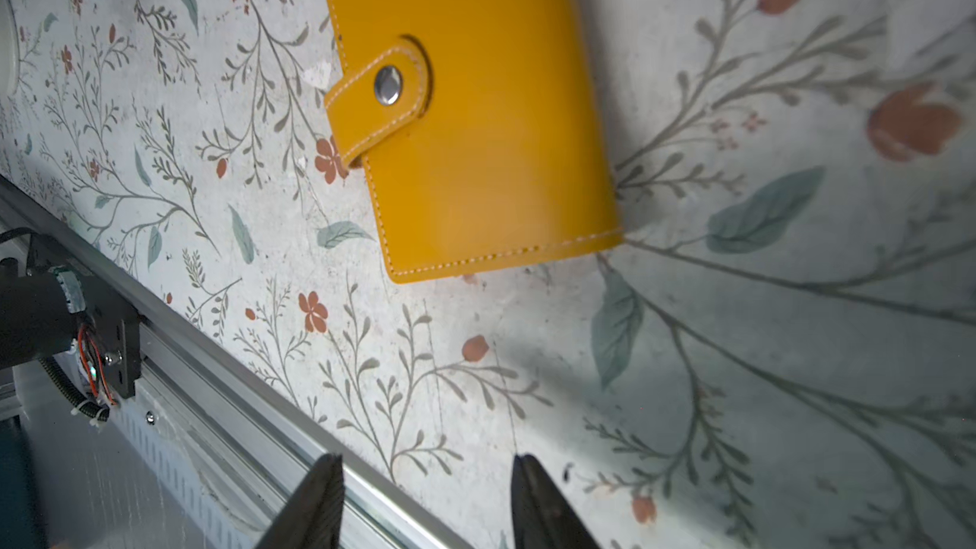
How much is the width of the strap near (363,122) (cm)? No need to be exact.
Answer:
2
